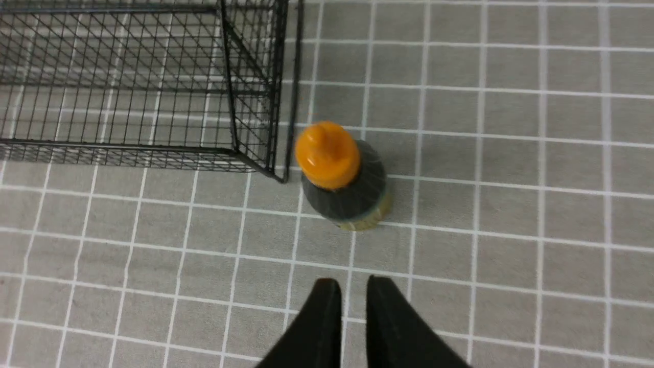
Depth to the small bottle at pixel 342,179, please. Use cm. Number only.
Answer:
23.8
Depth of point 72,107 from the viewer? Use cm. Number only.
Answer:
44.1
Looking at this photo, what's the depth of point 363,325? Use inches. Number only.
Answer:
14.5
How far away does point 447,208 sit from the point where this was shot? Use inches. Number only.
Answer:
14.7
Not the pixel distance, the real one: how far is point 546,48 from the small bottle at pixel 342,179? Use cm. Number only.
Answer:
25.4
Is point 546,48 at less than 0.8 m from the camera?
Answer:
Yes
